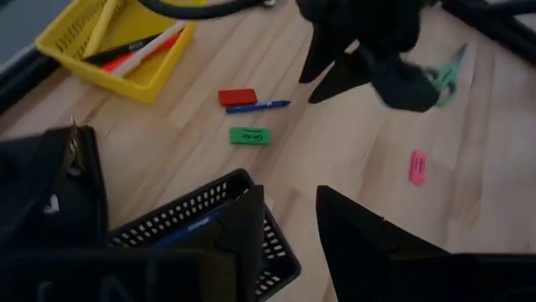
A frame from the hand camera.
(1) To guide a person at the camera from the red eraser located at (420,158) to the green eraser located at (243,135), do I say go left or right?
Solution: left
(2) Which is nearer to bumping into the bottom border of the picture: the red eraser located at (420,158) or the blue crayon located at (276,104)?
Solution: the red eraser
(3) Rotate this image 180 degrees: would the red eraser located at (420,158) then appear lower than the blue crayon located at (276,104)?
Solution: no
(4) In the camera image, which way should you move to go from the blue crayon located at (276,104) toward the red eraser located at (420,158), right or left?
Solution: right
